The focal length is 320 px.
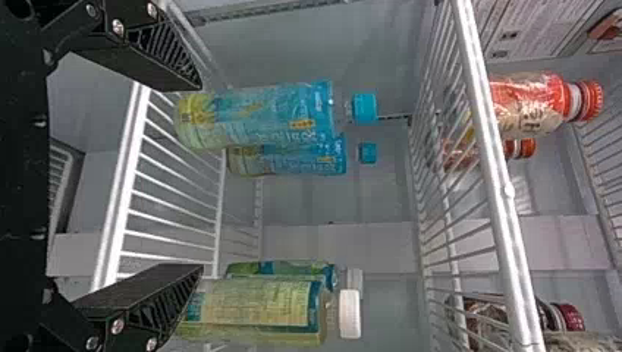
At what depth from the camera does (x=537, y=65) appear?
0.45 metres

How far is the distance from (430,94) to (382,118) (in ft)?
0.62

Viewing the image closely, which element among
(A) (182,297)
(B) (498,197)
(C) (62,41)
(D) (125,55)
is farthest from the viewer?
(B) (498,197)

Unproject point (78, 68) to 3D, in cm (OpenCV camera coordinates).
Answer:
(-33.8, -15.2, 44.9)

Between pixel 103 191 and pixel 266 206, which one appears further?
pixel 103 191

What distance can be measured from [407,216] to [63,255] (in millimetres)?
679

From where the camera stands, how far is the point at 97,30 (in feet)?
0.36

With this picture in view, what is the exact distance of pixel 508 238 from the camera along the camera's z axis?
196 mm

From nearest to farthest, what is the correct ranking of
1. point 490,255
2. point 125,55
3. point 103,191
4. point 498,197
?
point 125,55 → point 498,197 → point 490,255 → point 103,191

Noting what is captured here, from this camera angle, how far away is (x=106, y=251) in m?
0.24

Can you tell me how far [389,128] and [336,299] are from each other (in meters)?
0.39

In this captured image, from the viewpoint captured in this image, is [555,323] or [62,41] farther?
[555,323]

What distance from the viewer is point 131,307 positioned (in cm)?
12.2

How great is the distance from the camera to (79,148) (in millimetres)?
718

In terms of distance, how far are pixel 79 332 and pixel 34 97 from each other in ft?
0.21

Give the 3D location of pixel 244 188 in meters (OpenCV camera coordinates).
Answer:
(-0.128, 0.025, 0.570)

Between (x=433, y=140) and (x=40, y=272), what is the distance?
0.39 m

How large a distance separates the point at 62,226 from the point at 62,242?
0.158 ft

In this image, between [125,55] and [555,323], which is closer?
[125,55]

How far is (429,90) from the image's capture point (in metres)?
0.41

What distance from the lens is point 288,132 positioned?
0.32 m

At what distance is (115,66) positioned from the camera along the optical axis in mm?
138

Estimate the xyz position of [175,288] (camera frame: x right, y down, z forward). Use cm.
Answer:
(-6.8, 5.5, 15.2)
